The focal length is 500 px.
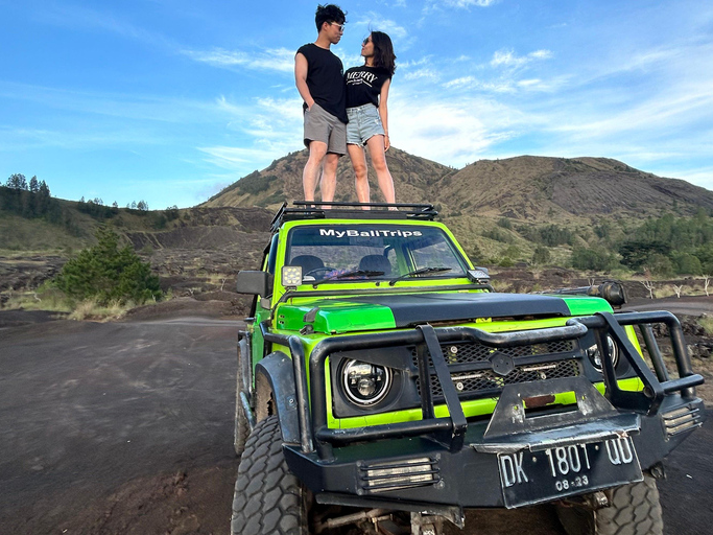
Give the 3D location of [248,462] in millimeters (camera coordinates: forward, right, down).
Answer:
(2343, -503, 910)

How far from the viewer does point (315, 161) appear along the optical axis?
18.8 feet

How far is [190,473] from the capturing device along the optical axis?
4.31m

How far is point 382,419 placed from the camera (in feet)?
7.38

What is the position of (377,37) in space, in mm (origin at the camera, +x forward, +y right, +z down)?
(5856, 244, -2688)

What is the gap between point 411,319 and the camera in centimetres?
238

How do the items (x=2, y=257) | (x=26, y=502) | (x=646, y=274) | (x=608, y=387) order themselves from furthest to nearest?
(x=2, y=257) > (x=646, y=274) > (x=26, y=502) > (x=608, y=387)

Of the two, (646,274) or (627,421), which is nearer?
(627,421)

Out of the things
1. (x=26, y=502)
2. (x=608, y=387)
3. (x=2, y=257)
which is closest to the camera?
(x=608, y=387)

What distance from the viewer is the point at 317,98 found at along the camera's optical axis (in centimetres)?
578

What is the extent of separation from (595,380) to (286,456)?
5.26ft

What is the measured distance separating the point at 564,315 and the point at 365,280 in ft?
4.72

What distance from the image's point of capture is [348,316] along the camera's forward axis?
232cm

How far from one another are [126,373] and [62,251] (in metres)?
56.2

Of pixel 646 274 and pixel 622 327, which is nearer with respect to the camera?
pixel 622 327

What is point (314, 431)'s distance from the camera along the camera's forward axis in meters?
2.06

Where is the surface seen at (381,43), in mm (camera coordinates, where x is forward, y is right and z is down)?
(5868, 293, -2620)

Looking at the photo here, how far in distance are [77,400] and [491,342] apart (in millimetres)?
7352

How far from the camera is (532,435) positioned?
2.11 metres

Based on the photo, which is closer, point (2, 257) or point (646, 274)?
point (646, 274)

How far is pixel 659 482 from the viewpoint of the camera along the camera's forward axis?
3.90 meters

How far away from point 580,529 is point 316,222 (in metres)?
2.66

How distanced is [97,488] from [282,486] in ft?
9.20
